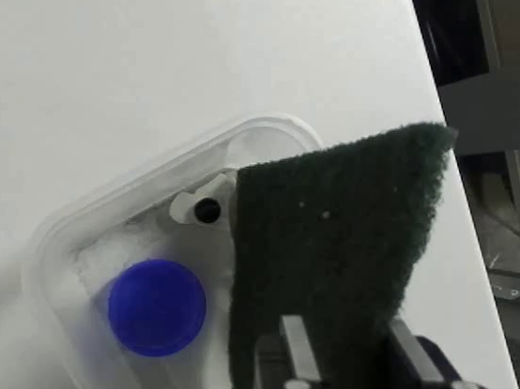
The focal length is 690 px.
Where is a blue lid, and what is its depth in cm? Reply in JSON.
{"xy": [159, 306], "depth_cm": 26.9}
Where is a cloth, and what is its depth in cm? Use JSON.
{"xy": [329, 226], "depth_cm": 17.0}
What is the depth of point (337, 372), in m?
0.139
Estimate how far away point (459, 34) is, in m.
0.851
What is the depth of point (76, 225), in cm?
26.8
